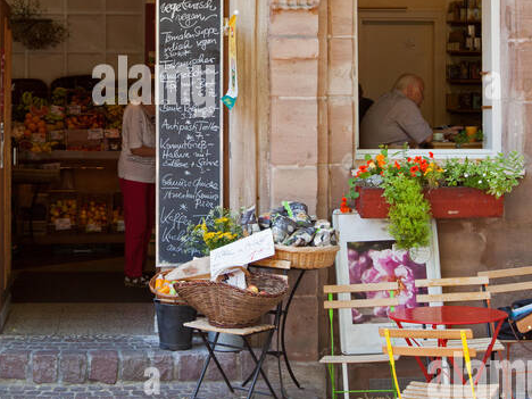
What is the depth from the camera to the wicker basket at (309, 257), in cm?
636.3
